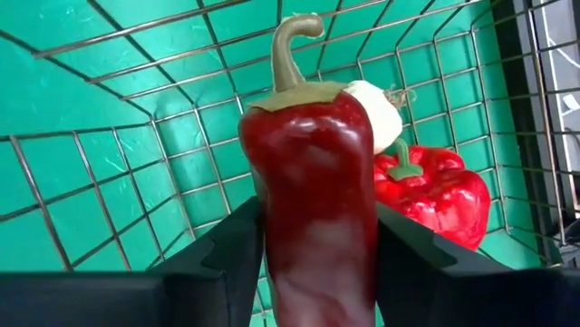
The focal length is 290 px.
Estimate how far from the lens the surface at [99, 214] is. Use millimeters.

202 millimeters

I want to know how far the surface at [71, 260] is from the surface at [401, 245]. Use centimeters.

22.7 centimeters

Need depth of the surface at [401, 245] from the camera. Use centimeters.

7.3 centimeters

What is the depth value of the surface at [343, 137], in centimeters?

7.4 centimeters

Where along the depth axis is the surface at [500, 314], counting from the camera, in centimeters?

4.4 centimeters

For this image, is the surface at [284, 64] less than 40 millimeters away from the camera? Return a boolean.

false

